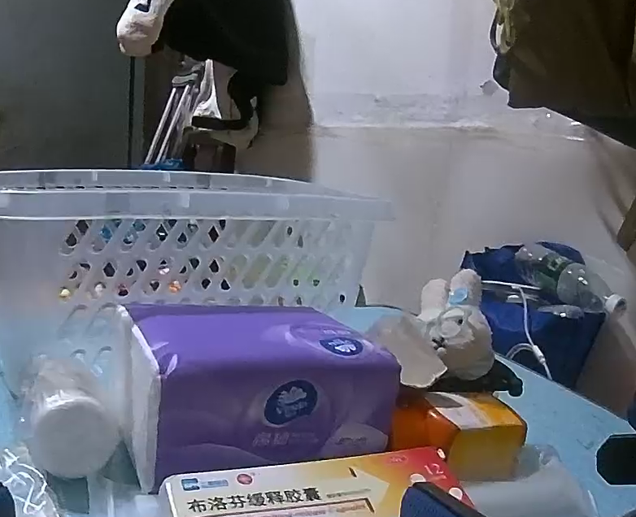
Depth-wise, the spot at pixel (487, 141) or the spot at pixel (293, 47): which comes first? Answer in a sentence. The nearer one is the spot at pixel (487, 141).
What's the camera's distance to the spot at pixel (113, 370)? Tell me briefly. Approximately 310mm.
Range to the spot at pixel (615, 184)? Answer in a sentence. The spot at pixel (615, 184) sits about 837mm away.
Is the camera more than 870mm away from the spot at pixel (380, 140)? Yes
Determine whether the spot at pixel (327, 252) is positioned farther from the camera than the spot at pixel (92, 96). No
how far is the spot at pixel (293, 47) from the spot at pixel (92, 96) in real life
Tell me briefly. Best guess: 1466mm.
